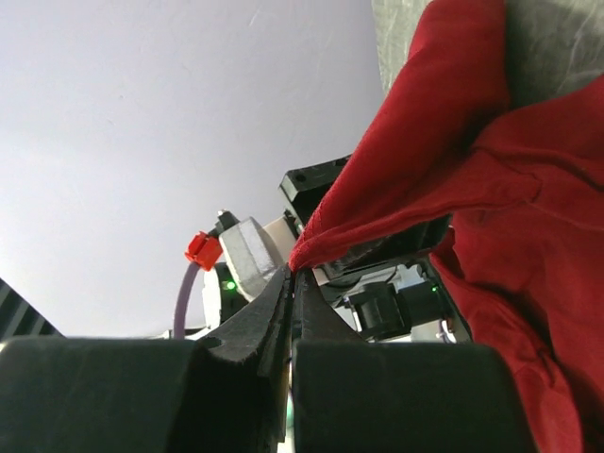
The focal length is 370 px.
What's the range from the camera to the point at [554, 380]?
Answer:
10.9 inches from the camera.
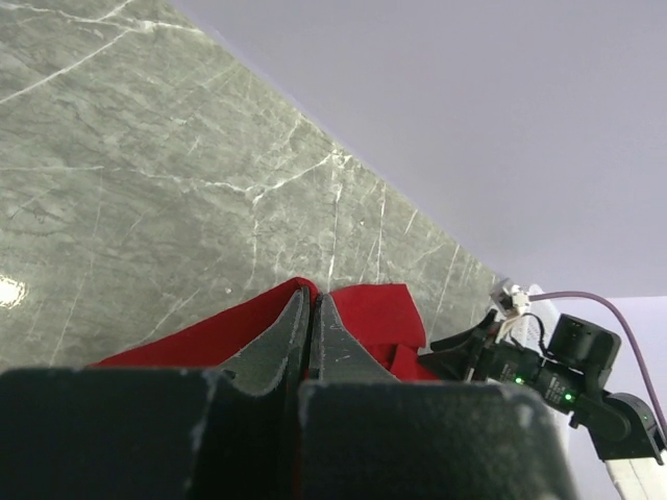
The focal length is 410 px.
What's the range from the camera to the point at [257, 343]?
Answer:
3.7 inches from the camera.
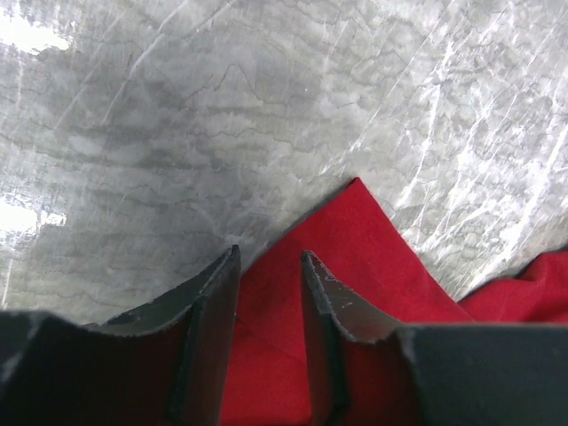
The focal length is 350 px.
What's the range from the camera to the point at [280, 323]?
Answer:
6.6 inches from the camera.
